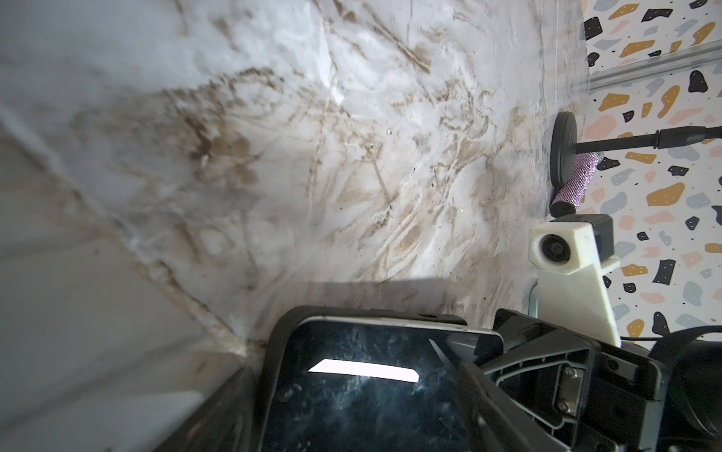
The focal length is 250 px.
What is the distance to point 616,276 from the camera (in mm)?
603

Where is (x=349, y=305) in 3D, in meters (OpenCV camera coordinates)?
(-0.003, 0.032, 0.130)

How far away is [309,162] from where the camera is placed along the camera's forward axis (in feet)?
0.34

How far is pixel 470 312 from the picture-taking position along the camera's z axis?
0.24m

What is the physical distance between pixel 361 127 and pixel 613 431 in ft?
0.73

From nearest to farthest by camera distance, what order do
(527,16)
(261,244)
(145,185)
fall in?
(145,185), (261,244), (527,16)

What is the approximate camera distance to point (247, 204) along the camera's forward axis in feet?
0.29

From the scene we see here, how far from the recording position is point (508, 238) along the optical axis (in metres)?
0.30

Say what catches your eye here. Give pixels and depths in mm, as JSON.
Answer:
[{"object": "case", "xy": [272, 364], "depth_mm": 95}]

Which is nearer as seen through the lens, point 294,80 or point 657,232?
point 294,80

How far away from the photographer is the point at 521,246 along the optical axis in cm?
34.2

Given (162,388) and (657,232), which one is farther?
(657,232)

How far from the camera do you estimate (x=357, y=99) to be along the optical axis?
0.12 meters

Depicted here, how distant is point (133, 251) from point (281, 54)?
0.08 metres

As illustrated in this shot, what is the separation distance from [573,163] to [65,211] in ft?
1.95

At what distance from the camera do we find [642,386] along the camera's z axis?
150 millimetres

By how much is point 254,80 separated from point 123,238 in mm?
60

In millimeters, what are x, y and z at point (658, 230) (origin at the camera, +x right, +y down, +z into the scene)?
(672, -16, 565)
